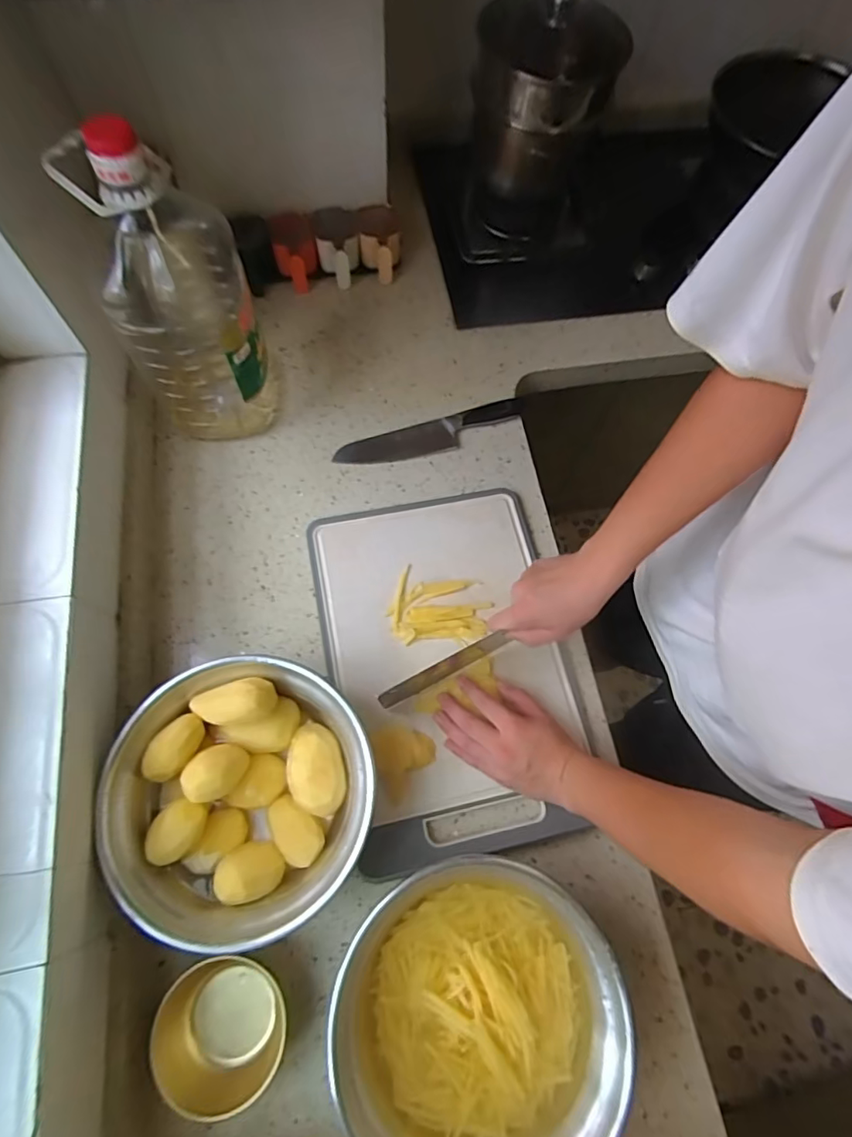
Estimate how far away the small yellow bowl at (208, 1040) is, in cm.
48.8
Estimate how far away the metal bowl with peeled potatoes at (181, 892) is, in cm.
53.9
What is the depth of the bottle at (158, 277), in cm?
60.5
